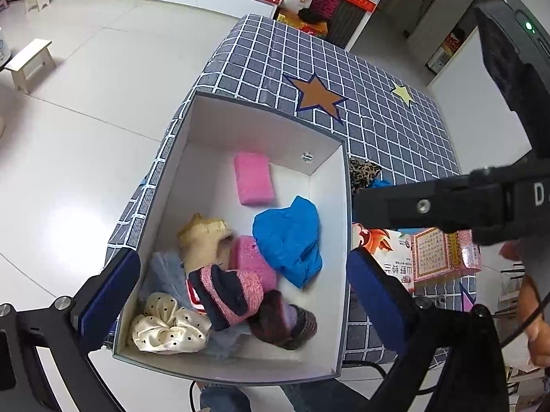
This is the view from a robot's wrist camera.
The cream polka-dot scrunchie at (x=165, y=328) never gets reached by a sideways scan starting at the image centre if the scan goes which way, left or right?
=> right
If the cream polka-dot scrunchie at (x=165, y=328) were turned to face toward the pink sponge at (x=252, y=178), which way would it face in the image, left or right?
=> right
